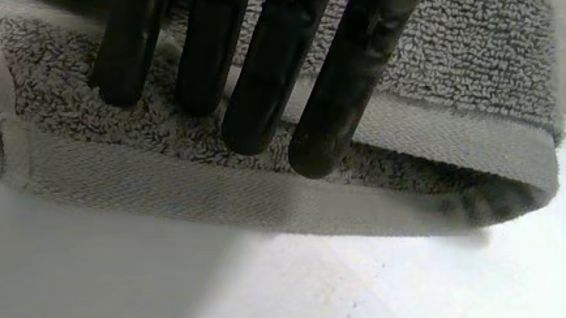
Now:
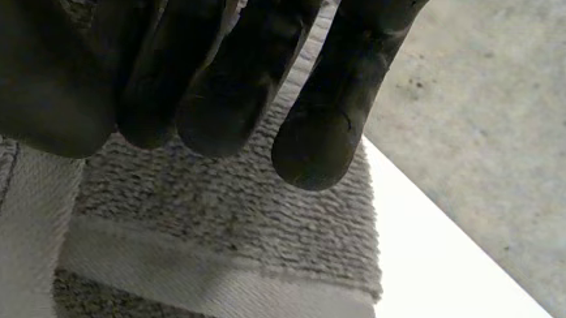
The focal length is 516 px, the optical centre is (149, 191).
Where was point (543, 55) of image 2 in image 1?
out of view
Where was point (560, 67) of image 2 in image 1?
out of view
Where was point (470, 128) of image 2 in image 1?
out of view
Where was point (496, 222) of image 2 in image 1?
out of view
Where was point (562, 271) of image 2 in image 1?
out of view
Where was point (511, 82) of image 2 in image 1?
out of view
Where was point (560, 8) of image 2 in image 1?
out of view
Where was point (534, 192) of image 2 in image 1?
out of view
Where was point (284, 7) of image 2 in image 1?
moved
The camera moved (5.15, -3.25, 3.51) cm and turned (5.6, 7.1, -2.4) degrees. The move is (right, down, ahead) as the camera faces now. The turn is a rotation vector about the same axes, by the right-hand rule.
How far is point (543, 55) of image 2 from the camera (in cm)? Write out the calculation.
In image 1: out of view, so can't triangulate
Depth ~ 49.0 cm
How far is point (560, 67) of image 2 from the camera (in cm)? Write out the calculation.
In image 1: out of view, so can't triangulate
Depth ~ 48.5 cm
